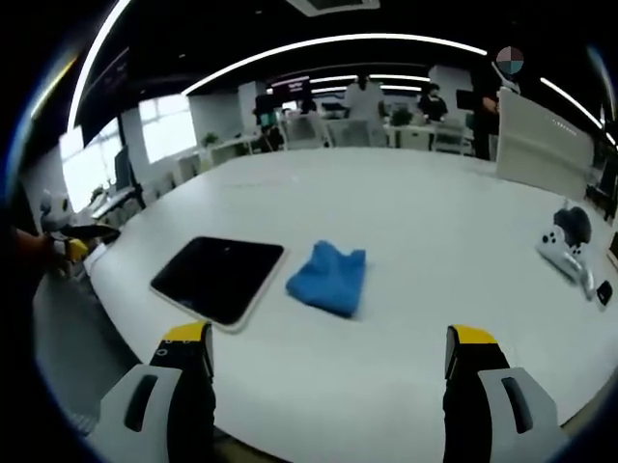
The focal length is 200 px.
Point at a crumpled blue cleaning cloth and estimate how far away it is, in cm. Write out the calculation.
Location: (328, 277)
Edges: (298, 270), (362, 286)
Span in pixels = sqrt((362 - 298)**2 + (286 - 270)**2) = 66 px
Real span ~ 8.2 cm
Depth = focal length * real span / span in pixels = 200 * 8.2 / 66 = 24.8 cm
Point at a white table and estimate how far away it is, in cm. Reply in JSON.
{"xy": [415, 212], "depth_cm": 38.5}
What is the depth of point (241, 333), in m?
0.199
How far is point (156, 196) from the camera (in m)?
3.738
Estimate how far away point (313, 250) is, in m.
0.289
